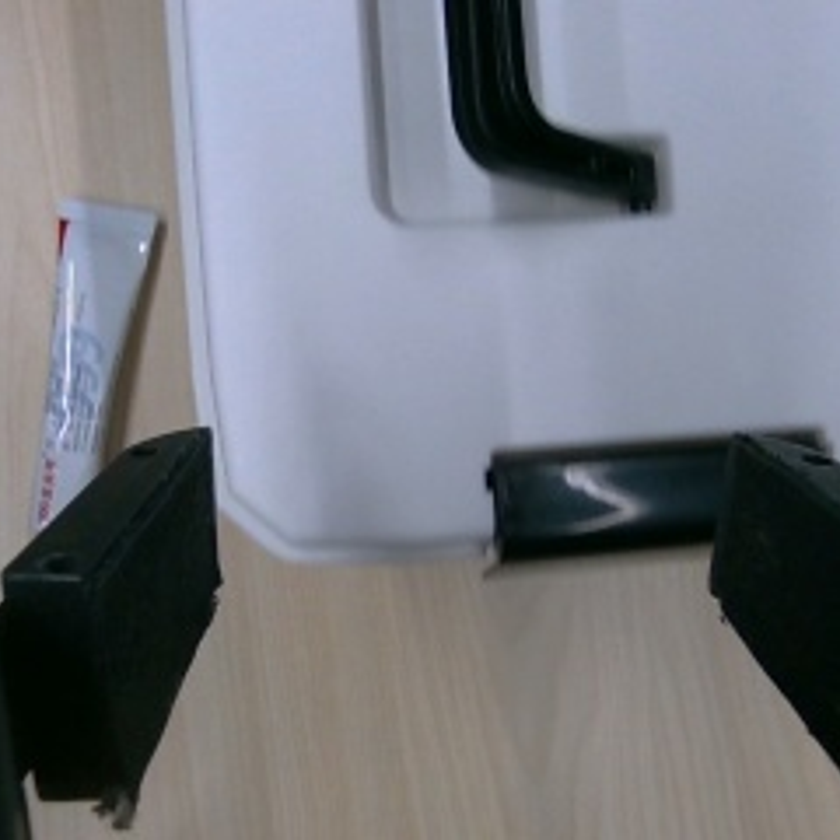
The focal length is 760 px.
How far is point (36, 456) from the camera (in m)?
0.276
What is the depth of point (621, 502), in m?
0.150
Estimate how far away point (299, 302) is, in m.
0.143
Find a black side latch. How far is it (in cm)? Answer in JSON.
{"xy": [628, 495], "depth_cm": 15.1}
